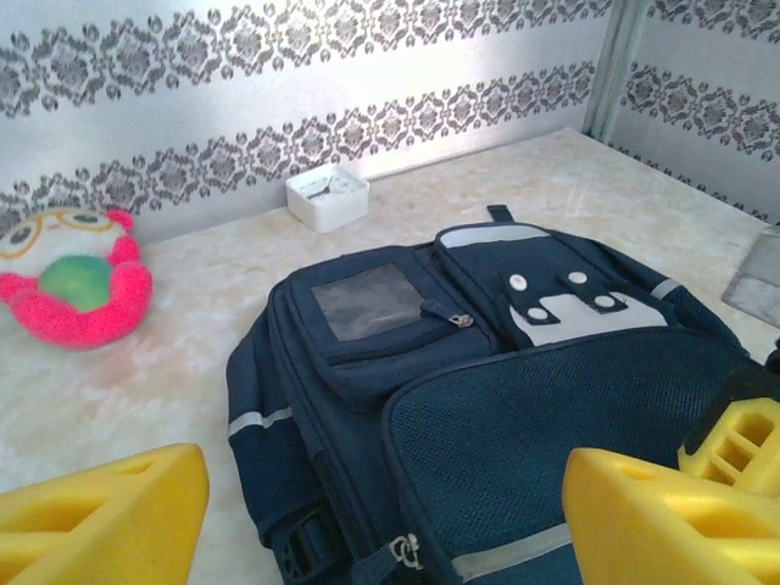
To pick up the small open white box, how wide is it across?
a: 16.2 cm
b: 7.3 cm
c: 10.9 cm
c
How far into the scene is the small open white box, counting from the camera?
a: 60.1 cm
b: 112.0 cm
a
I'd like the distance from the camera to the pink plush toy.
a: 20.3 cm
b: 43.2 cm
c: 29.6 cm
b
